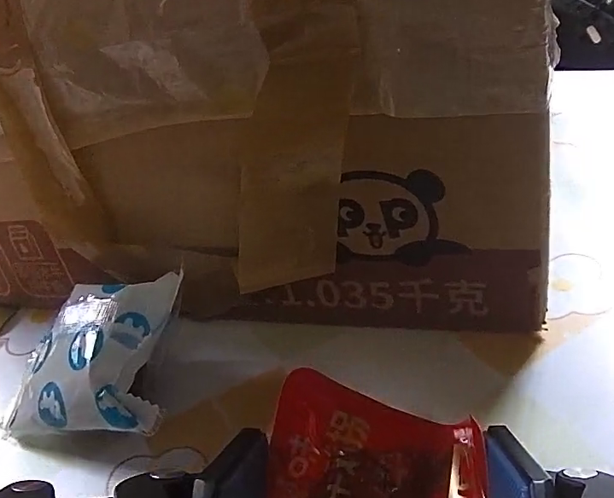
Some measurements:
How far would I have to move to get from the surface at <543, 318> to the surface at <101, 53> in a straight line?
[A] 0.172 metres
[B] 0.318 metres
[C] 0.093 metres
A
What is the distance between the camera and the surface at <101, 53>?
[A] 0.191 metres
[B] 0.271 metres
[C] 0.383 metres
A
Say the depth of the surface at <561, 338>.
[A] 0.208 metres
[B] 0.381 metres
A
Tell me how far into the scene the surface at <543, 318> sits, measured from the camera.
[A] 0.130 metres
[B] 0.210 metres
B
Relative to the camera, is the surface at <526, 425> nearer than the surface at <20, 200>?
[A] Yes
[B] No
A
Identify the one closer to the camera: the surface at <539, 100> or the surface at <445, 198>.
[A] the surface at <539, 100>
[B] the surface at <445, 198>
A
